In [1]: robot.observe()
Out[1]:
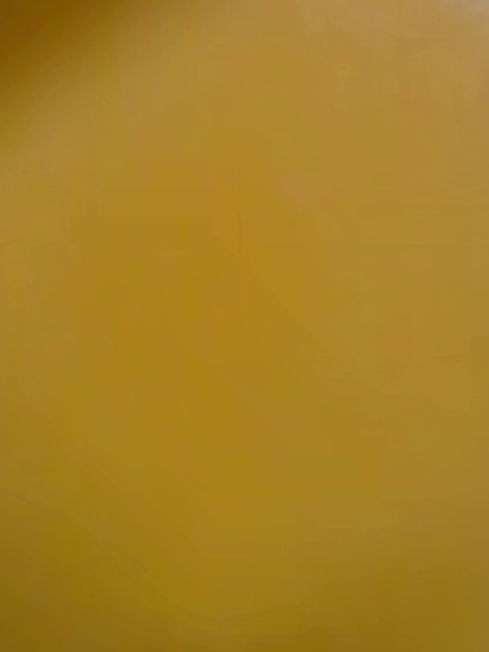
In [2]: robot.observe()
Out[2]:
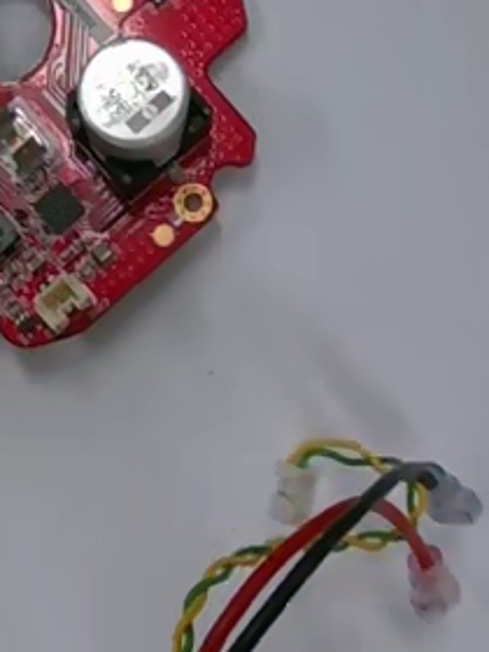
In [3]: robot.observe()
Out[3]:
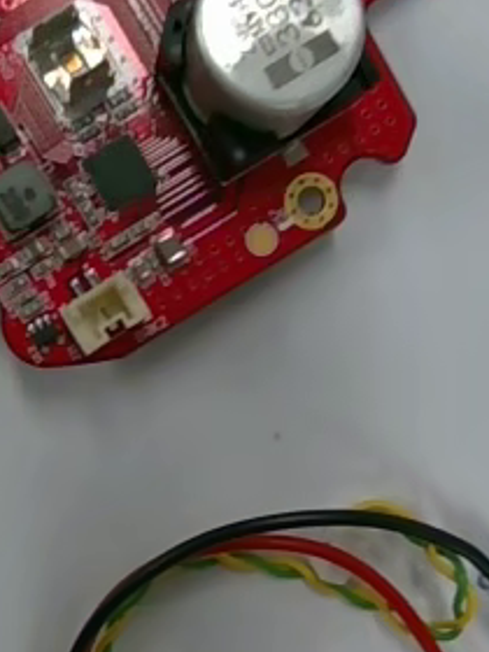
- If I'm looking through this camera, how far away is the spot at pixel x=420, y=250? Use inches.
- 4.4 inches
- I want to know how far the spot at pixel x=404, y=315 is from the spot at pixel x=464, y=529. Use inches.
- 1.1 inches
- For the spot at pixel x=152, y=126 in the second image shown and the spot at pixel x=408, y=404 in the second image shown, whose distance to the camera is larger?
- The spot at pixel x=408, y=404 in the second image shown
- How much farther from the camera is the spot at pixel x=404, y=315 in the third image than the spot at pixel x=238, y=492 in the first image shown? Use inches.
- 0.9 inches
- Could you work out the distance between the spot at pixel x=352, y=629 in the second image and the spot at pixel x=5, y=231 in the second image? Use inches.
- 3.5 inches
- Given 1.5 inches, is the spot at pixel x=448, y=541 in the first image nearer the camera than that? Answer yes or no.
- No
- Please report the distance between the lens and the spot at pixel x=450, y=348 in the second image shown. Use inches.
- 6.1 inches
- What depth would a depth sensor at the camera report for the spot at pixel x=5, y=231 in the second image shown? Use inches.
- 5.6 inches
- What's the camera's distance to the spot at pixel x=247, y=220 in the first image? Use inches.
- 3.5 inches
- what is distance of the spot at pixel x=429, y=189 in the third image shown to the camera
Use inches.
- 4.4 inches
